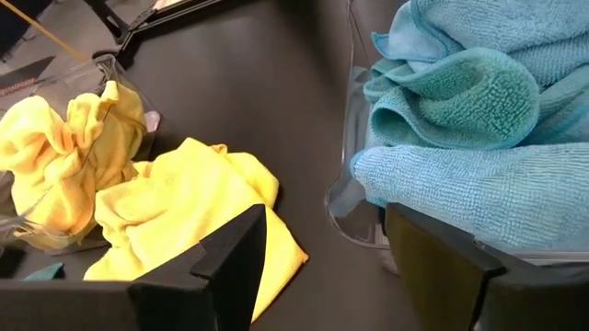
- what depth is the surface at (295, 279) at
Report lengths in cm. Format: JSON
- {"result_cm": 26.3}
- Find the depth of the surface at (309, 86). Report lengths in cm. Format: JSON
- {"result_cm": 39.5}
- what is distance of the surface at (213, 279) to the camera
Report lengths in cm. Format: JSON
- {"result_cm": 6.1}
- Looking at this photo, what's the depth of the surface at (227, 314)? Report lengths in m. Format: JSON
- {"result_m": 0.071}
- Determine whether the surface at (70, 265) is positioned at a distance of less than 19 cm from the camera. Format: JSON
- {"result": false}
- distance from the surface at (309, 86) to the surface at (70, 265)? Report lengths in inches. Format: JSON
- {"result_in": 15.0}
